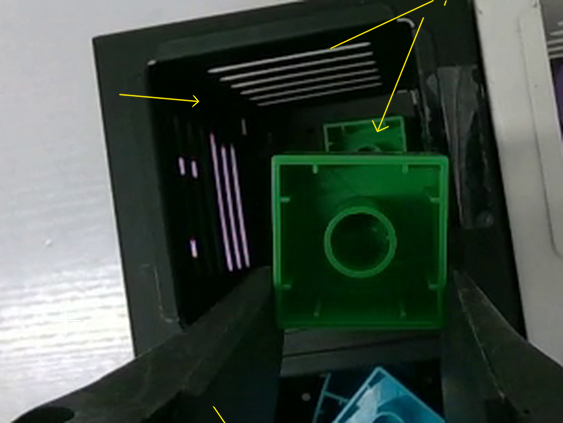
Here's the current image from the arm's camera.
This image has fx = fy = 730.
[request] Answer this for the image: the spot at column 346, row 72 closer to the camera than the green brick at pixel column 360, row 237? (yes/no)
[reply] no
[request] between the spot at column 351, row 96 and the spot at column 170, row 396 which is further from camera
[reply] My answer is the spot at column 351, row 96.
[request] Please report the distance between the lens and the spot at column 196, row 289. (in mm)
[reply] 222 mm from the camera.
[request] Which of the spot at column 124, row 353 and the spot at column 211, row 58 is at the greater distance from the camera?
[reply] The spot at column 124, row 353 is more distant.
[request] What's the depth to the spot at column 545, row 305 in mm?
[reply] The depth is 187 mm.
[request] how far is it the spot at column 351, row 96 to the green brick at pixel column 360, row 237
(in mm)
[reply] approx 161 mm
